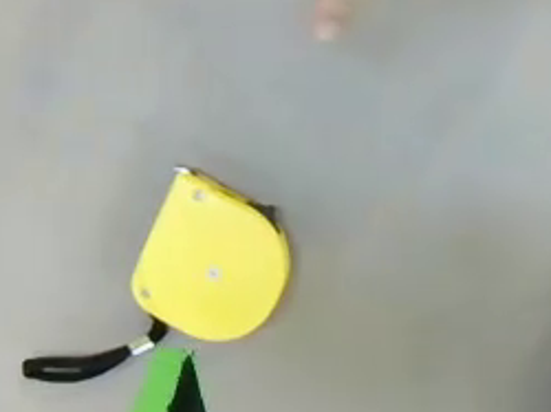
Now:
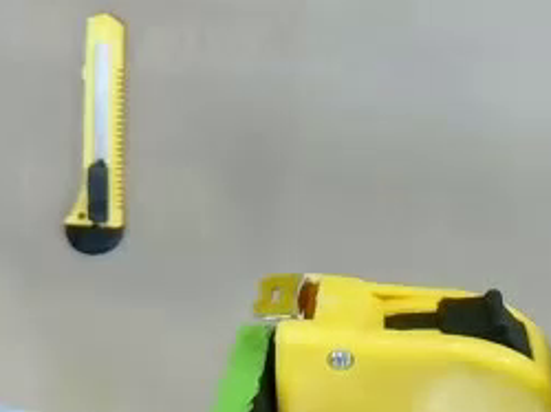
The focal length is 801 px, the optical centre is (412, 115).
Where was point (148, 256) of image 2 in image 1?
out of view
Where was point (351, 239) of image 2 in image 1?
[77, 293]
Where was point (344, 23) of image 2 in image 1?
[157, 4]
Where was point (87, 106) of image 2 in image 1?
out of view
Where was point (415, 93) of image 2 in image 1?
[216, 129]
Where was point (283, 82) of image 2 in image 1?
[57, 57]
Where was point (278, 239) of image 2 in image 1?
out of view
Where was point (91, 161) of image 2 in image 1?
out of view
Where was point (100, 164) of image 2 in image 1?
out of view
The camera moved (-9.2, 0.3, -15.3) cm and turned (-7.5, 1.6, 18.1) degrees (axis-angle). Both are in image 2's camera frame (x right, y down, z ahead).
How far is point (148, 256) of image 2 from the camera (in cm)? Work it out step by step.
Match in image 1: out of view, so can't triangulate
Depth ≈ 47.0 cm
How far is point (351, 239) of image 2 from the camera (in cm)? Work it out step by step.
Match in image 1: (77, 293)
Lens distortion: too large to triangulate
Depth ≈ 47.9 cm
